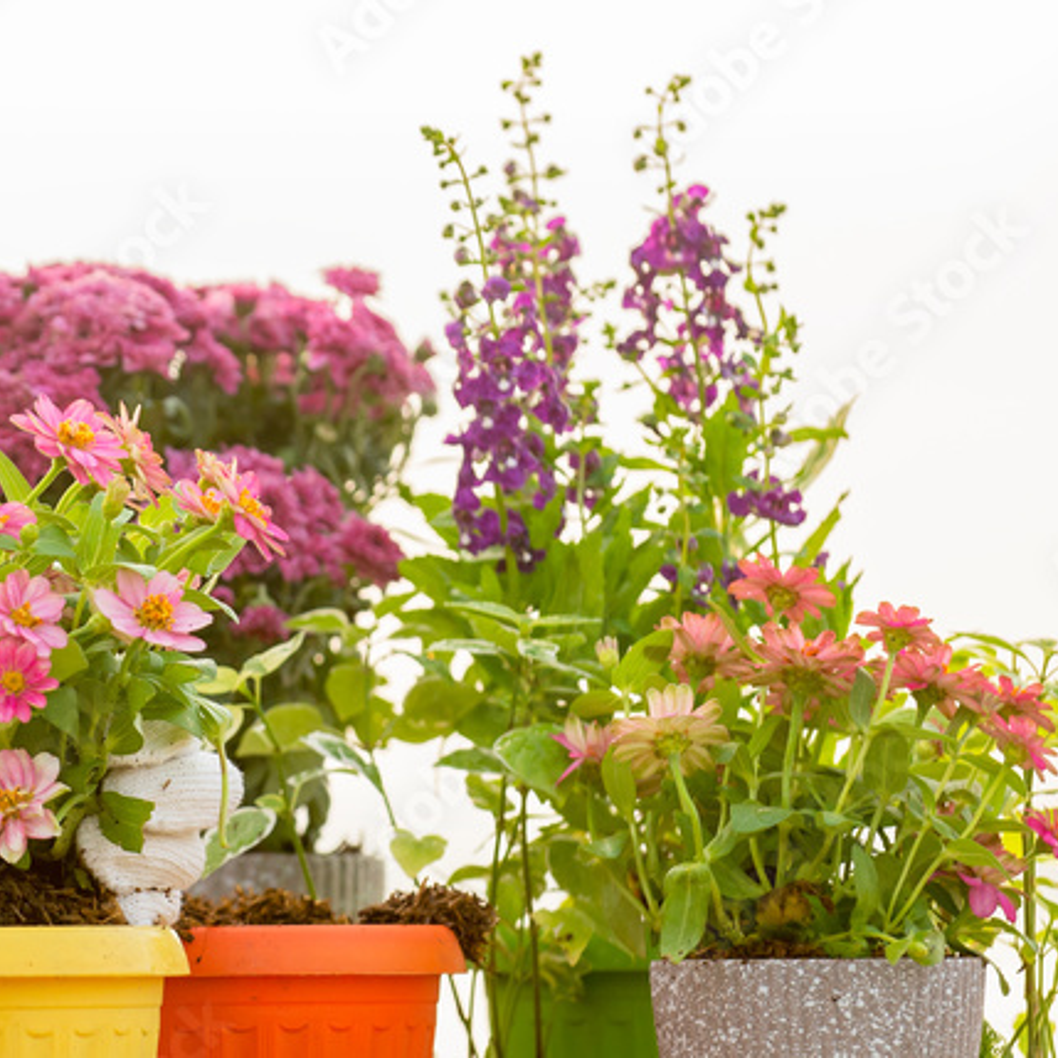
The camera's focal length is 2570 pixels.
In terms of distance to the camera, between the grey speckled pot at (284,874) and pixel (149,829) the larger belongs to the grey speckled pot at (284,874).
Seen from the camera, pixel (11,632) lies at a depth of 0.84m.
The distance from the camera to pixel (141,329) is 1.33m.
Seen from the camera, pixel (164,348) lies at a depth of 1.33m.
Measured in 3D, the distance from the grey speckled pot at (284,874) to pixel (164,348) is 0.28m.
